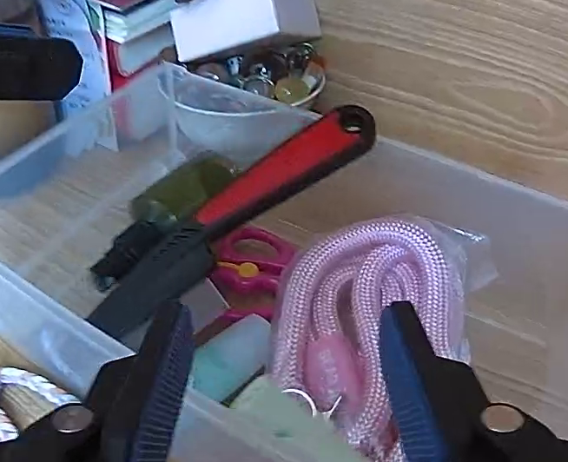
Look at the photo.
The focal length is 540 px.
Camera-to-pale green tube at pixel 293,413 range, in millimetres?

The range from the camera to the pale green tube at pixel 293,413 is 147 mm.

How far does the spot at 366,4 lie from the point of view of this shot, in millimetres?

The distance from the camera to the spot at 366,4 is 327 mm.

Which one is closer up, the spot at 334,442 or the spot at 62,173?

Comparing how far the spot at 334,442 and the spot at 62,173 are from the camera, the nearer is the spot at 334,442.

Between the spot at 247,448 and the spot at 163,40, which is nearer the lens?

Measured from the camera, the closer of the spot at 163,40 and the spot at 247,448 is the spot at 247,448.

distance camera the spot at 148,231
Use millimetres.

The distance between the camera and the spot at 148,231 comes out to 249 mm.

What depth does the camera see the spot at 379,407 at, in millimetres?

In this image, the depth of the spot at 379,407 is roughly 177 mm.

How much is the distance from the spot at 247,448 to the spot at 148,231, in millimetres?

Measured in 3D, the distance from the spot at 247,448 to the spot at 148,231 is 134 mm.

